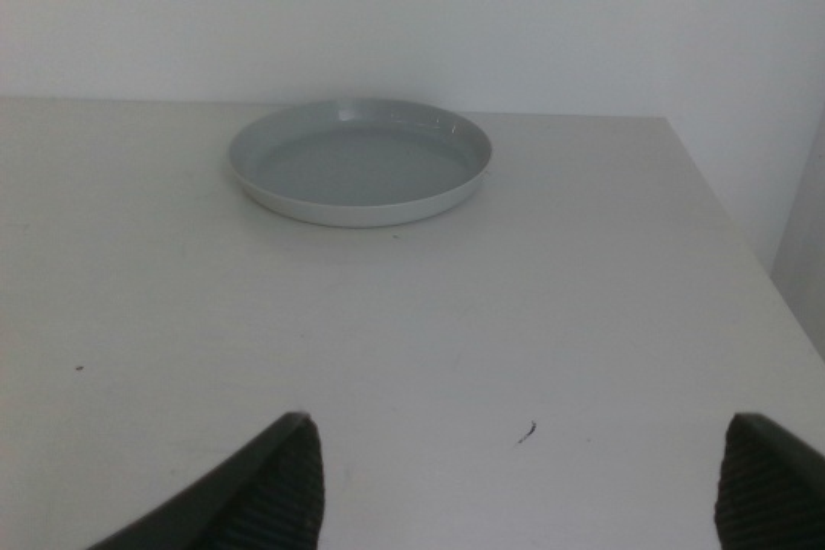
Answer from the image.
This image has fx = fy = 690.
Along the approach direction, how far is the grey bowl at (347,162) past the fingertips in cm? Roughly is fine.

roughly 42 centimetres

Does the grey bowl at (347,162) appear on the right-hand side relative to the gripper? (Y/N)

N

